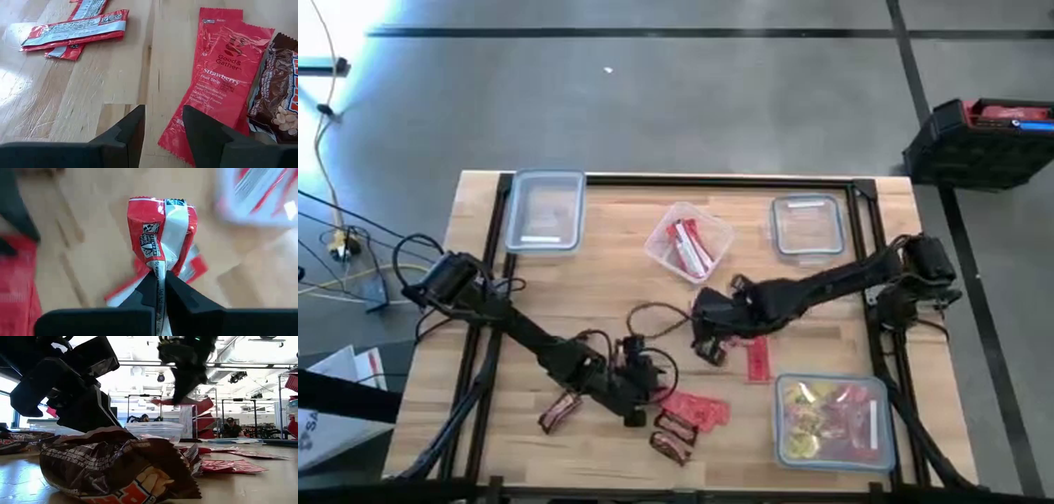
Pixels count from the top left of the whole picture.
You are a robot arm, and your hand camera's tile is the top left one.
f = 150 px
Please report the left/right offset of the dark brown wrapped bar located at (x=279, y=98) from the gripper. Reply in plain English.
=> The left/right displacement of the dark brown wrapped bar located at (x=279, y=98) relative to the tool tip is 8.5 centimeters to the right.
